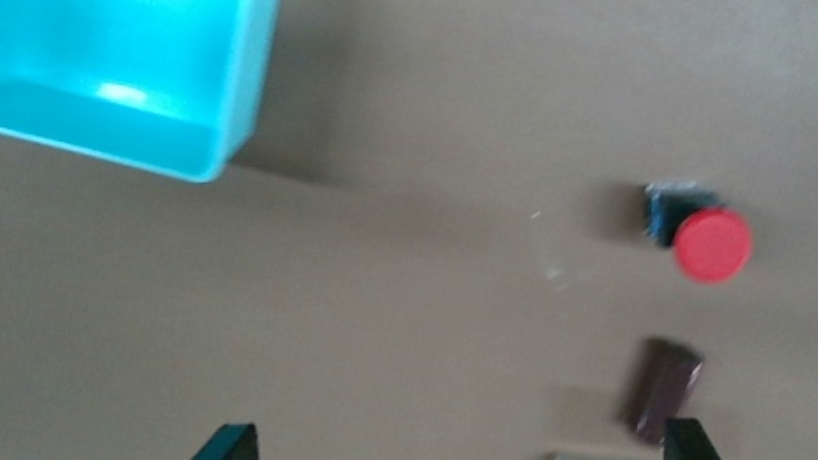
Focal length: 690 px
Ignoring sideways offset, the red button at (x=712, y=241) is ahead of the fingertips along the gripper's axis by 20 cm.
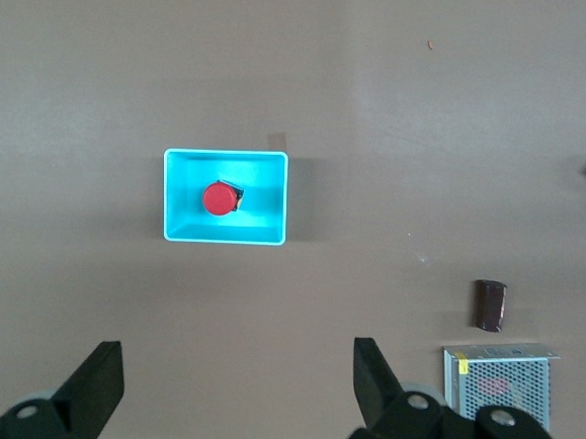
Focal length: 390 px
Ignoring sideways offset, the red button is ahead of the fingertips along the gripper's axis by 29 cm.
